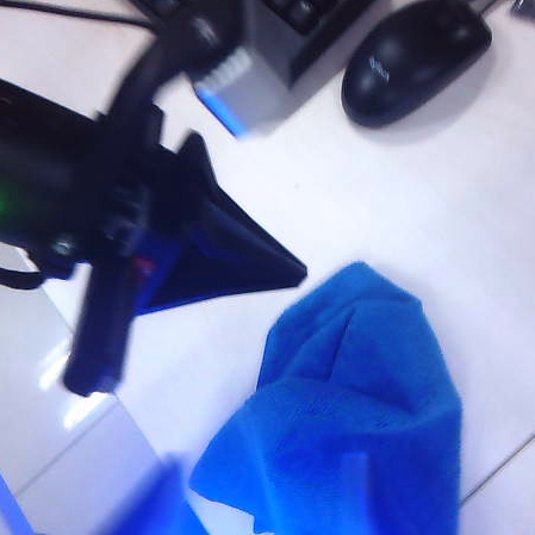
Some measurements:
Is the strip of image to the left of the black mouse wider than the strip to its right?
Yes
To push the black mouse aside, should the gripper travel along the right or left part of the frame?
Right
